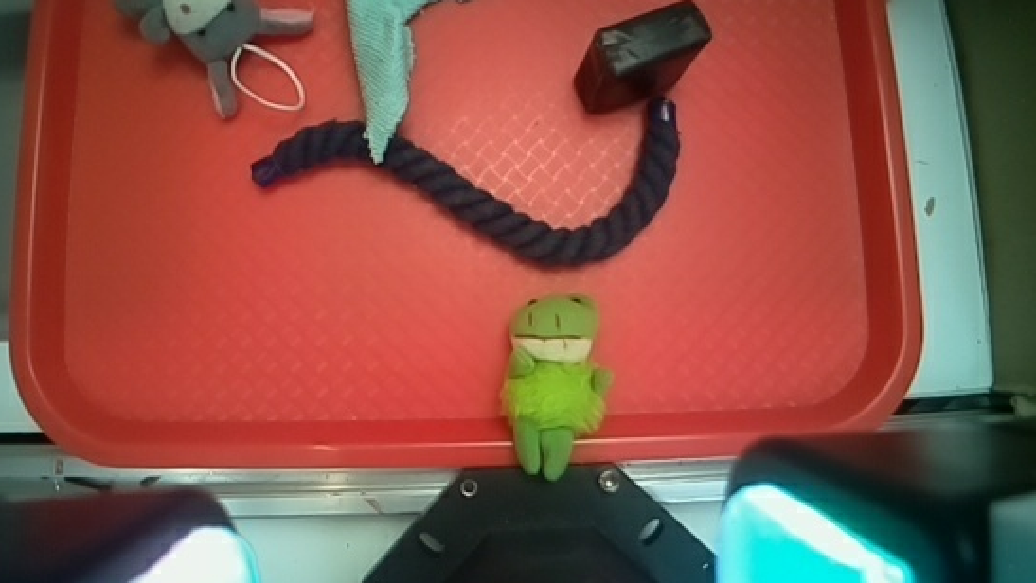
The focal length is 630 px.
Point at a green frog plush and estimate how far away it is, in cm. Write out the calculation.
Position in the image: (555, 388)
Edges: (556, 296), (556, 479)
Size in the image = 479 - 296 = 183 px
True size ≈ 7.6 cm
Distance from the camera = focal length * true size / size in the image = 630 * 7.6 / 183 = 26.2 cm
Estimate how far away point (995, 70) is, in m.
0.292
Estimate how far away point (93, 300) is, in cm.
28.9
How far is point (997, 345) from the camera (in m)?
0.297
